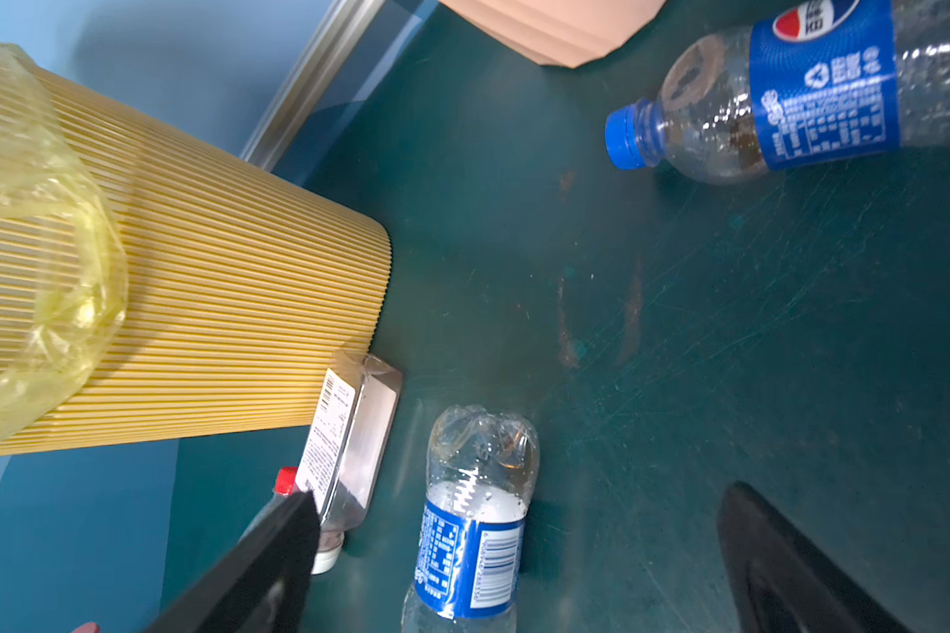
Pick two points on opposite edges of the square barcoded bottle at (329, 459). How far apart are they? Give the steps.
Actual size ≈ 6.5 cm
Edges: (303, 452), (377, 474)
Size in pixels = sqrt((377 - 303)^2 + (474 - 452)^2) = 77 px
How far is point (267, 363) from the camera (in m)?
0.337
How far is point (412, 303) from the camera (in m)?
0.376
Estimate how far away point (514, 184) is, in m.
0.321
